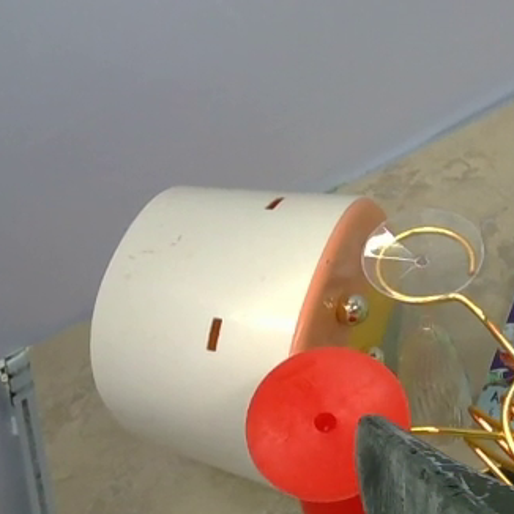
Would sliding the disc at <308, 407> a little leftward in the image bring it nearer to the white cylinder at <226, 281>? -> Yes
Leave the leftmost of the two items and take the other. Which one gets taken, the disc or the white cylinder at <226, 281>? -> The disc
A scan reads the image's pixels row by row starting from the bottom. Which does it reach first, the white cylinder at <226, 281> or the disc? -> The disc
